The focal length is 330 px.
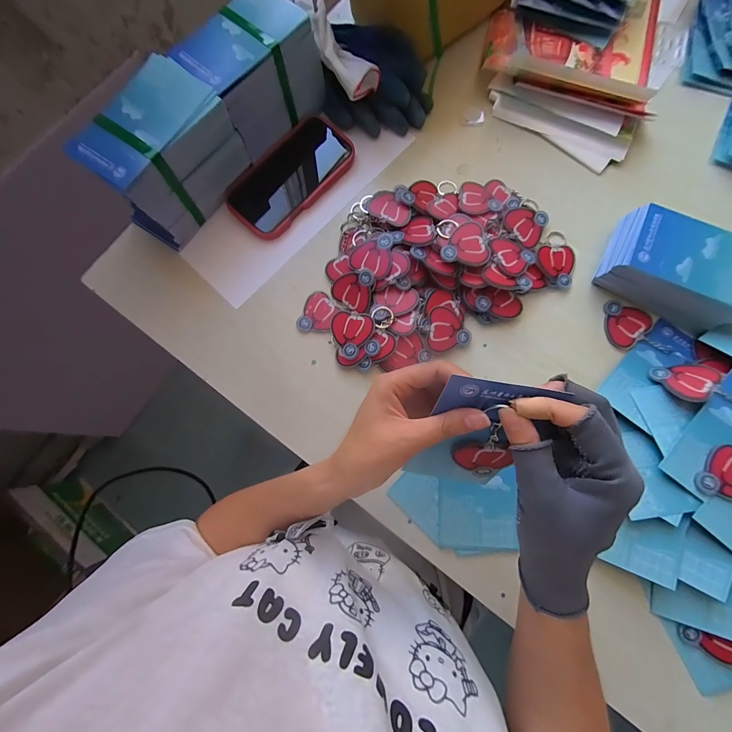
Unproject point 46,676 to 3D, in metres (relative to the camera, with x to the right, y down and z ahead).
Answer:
(-0.157, 0.153, 0.162)

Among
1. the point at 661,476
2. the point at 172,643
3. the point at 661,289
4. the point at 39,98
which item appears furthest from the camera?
the point at 39,98

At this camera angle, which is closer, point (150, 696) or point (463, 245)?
point (150, 696)

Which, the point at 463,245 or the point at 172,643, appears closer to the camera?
the point at 172,643

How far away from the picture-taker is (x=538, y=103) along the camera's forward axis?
43.7 centimetres

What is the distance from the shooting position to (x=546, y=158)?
1.427 feet

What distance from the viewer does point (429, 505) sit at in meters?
0.35

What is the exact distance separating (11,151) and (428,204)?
0.80 m

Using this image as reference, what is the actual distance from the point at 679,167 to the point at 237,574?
26.65 inches

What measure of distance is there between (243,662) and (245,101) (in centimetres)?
50.2

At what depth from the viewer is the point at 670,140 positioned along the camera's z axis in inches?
17.08

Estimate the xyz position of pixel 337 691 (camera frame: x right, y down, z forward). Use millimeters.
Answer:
(-17, 194, 196)

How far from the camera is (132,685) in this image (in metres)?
0.17

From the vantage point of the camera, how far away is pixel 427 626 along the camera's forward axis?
10.34 inches

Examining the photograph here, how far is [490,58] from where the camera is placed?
0.47 m

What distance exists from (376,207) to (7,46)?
2.520 ft

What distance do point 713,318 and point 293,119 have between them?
54.3 centimetres

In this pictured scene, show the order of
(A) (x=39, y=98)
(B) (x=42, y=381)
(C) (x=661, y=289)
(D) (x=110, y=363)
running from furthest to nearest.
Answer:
(D) (x=110, y=363), (B) (x=42, y=381), (A) (x=39, y=98), (C) (x=661, y=289)

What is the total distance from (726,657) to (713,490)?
0.16 metres

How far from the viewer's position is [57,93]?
0.63m

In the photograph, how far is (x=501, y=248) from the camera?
381 mm

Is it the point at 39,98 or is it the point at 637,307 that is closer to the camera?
the point at 637,307

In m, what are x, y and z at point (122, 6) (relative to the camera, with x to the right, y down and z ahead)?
(-0.482, -0.711, 0.651)
